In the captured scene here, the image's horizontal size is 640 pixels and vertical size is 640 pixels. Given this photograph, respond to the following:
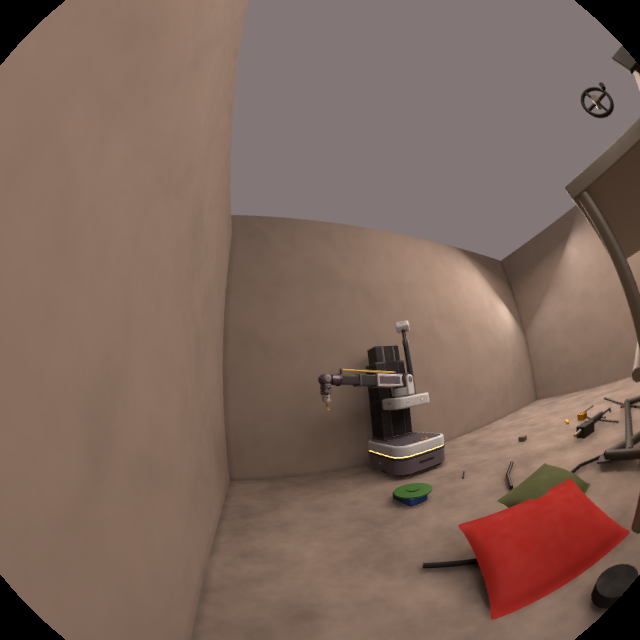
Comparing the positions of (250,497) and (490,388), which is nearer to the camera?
(250,497)

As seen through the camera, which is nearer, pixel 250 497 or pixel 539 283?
pixel 250 497

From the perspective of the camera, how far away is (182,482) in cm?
55.4

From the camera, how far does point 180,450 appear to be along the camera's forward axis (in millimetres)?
604

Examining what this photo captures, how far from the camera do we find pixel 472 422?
2.350 m

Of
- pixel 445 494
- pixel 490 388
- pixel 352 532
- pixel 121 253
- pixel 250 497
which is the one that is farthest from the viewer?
pixel 490 388

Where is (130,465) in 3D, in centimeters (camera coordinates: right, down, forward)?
(-34.4, 26.4, 29.7)

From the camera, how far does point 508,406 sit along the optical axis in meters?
2.591

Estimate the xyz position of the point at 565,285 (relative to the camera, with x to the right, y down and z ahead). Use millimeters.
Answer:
(3747, -527, 2396)

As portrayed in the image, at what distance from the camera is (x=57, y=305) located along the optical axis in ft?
0.551

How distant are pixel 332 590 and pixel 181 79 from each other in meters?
1.469

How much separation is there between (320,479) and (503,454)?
4.690 ft

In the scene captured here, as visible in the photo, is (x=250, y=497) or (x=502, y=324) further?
(x=502, y=324)

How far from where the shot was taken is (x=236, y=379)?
1903 mm

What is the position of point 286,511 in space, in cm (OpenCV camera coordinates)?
(-18.6, 106.4, 107.2)

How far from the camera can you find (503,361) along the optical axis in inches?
110.88

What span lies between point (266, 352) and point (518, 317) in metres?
4.072

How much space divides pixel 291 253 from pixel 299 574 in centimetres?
248.6

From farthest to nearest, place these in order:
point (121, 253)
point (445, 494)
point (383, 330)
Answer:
point (383, 330) → point (445, 494) → point (121, 253)

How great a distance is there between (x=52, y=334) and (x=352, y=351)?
2.203m

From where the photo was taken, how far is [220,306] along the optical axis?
177.5 cm

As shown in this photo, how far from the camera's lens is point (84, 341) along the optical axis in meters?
0.226

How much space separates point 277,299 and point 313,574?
2.052 metres
